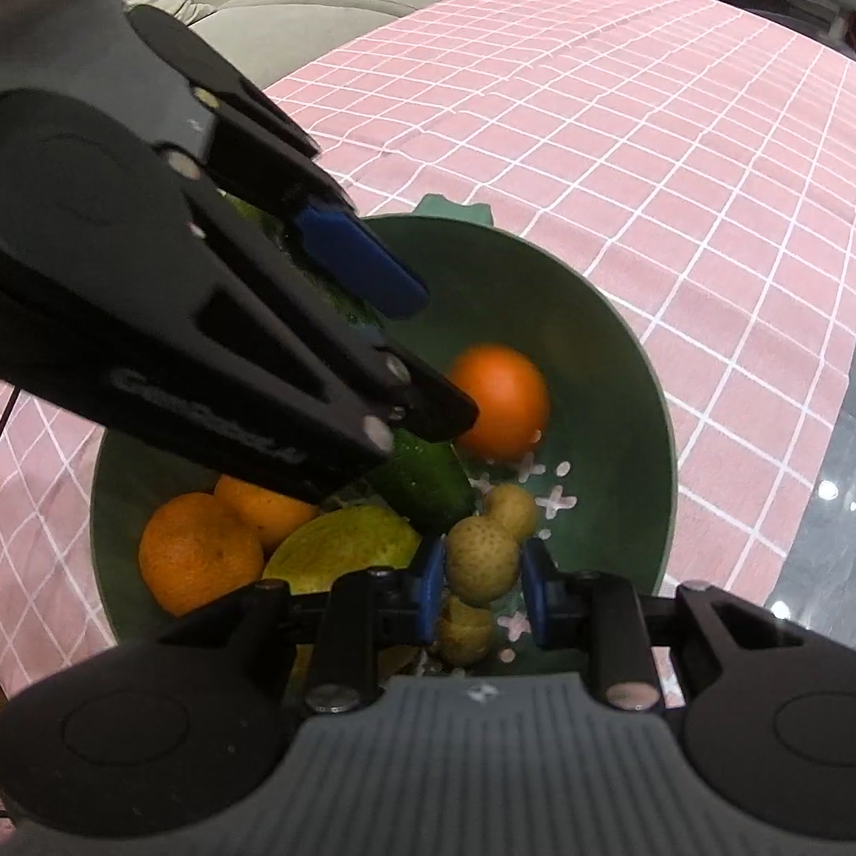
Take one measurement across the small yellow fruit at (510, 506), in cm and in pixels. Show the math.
Physical size ≈ 2.0 cm
Opposite edges: (491, 490), (535, 527)
Apparent size = √((535 - 491)² + (527 - 490)²) = 57 px
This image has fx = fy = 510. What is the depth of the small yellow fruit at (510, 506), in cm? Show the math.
Depth = focal length · physical size / apparent size = 510 · 2.0 / 57 = 17.9 cm
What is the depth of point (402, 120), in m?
0.329
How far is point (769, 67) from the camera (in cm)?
39.0
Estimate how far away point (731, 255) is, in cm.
25.3
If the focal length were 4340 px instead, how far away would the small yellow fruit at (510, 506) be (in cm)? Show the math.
Depth = focal length · physical size / apparent size = 4340 · 2.0 / 57 = 152.3 cm
